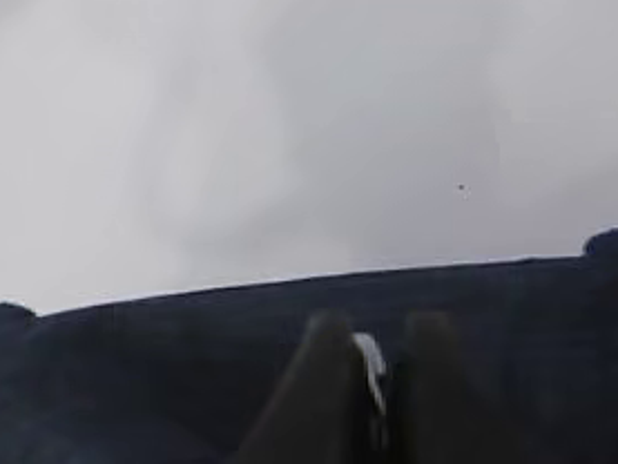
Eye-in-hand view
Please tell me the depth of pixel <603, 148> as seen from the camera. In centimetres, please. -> 39.9 cm.
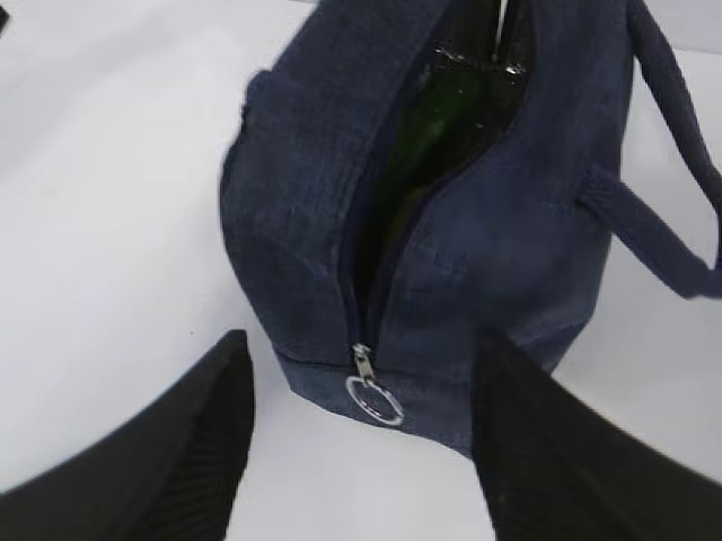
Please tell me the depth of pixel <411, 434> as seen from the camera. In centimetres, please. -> 30.6 cm.
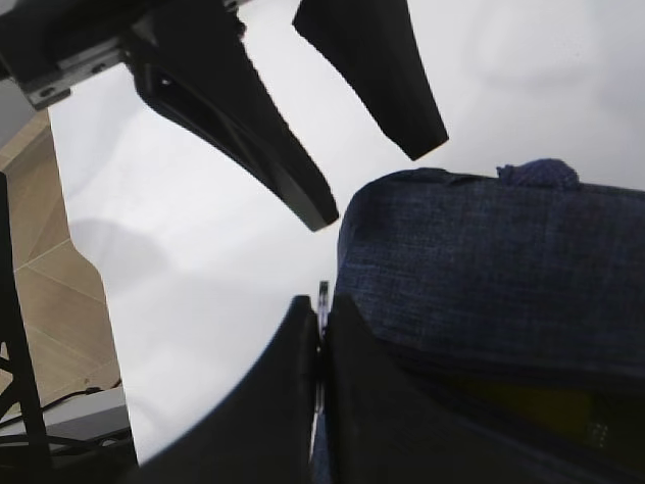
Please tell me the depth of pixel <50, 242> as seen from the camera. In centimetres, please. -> 158.1 cm.
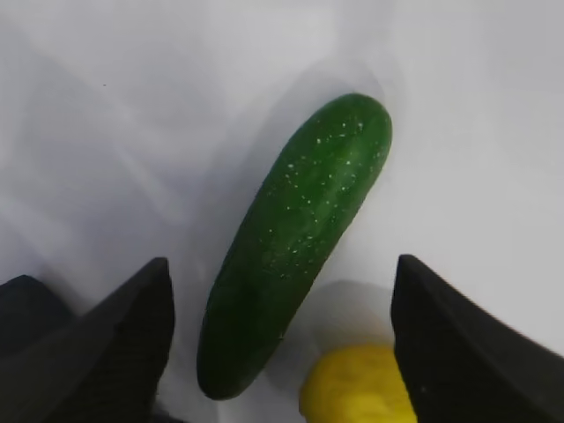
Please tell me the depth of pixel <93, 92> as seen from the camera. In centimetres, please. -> 28.2 cm.
